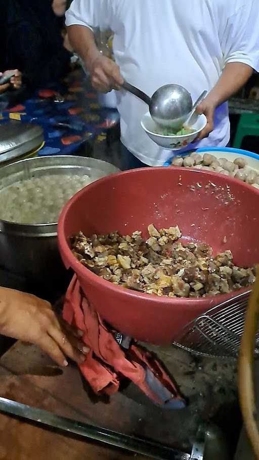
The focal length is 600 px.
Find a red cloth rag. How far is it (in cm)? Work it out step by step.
Location: (110, 352)
Edge pixels: (65, 298), (159, 403)
Apparent size = √((159 - 65)² + (403 - 298)²) = 141 px
Actual size ≈ 26.8 cm
Distance from the camera = focal length · actual size / apparent size = 600 · 26.8 / 141 = 114.0 cm
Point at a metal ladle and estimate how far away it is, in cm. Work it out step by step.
Location: (168, 104)
Edge pixels: (122, 87), (194, 110)
Apparent size = √((194 - 122)² + (110 - 87)²) = 76 px
Actual size ≈ 18.2 cm
Distance from the camera = focal length · actual size / apparent size = 600 · 18.2 / 76 = 143.7 cm
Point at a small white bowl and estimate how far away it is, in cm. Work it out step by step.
Location: (173, 139)
Edge pixels: (146, 133), (204, 127)
Apparent size = √((204 - 146)² + (133 - 127)²) = 58 px
Actual size ≈ 14.0 cm
Distance from the camera = focal length · actual size / apparent size = 600 · 14.0 / 58 = 144.8 cm
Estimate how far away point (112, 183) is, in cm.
119.7
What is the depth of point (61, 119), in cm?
190.3
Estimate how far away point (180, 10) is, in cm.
150.6
